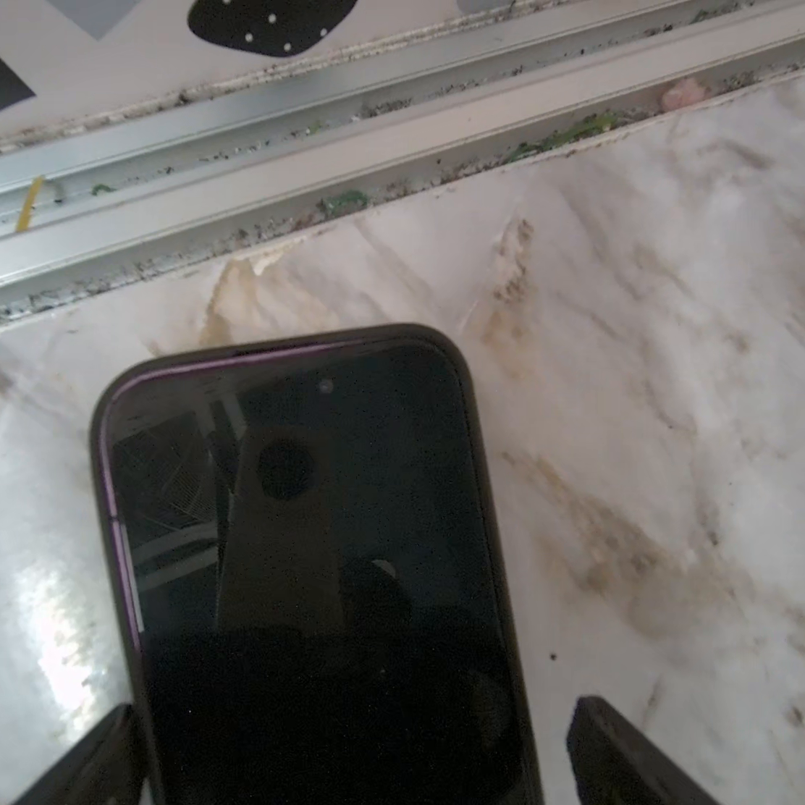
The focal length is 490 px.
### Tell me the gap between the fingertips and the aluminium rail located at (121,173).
6.2 in.

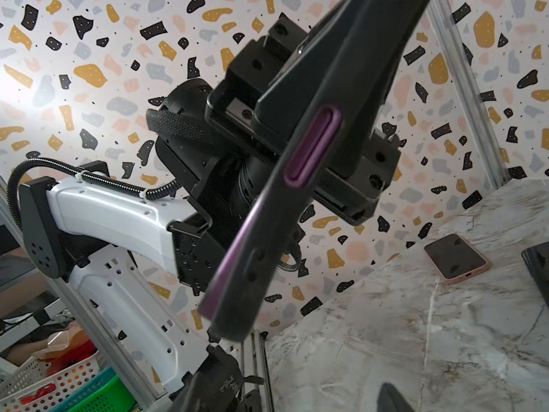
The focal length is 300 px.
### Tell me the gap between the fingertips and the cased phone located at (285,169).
2.6 in.

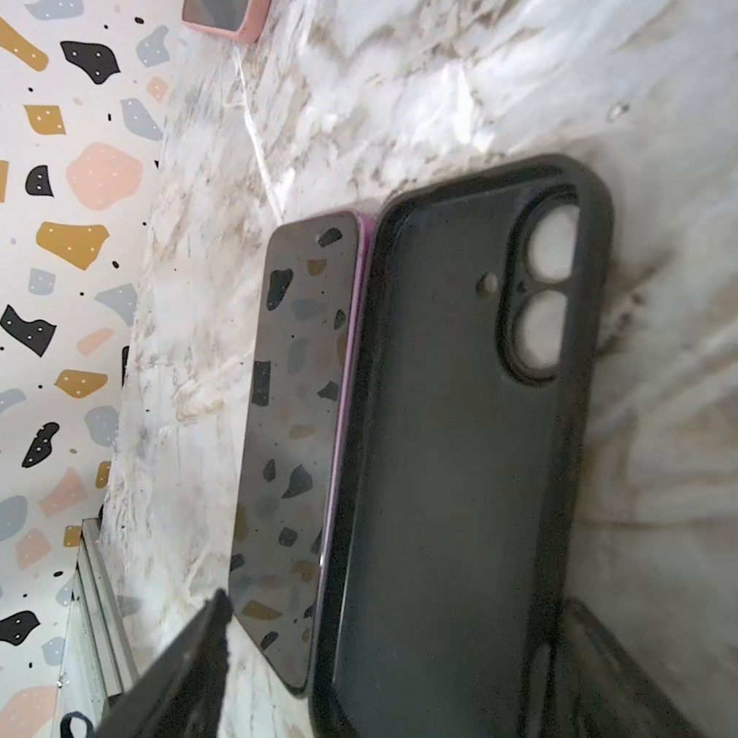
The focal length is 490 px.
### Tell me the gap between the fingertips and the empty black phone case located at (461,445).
1.6 in.

